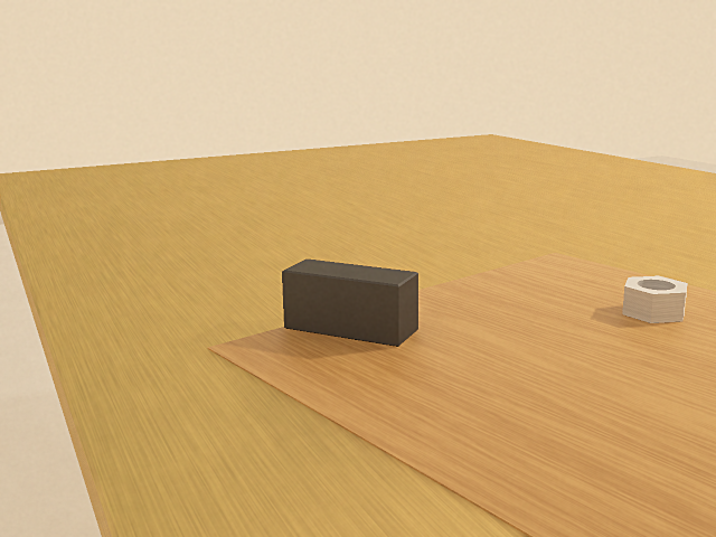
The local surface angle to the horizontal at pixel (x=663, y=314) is 90°.
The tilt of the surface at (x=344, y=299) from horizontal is 90°.
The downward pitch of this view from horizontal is 16°.
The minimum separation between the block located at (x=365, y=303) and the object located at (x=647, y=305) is 14 cm.
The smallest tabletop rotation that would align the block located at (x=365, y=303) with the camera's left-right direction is 26°.
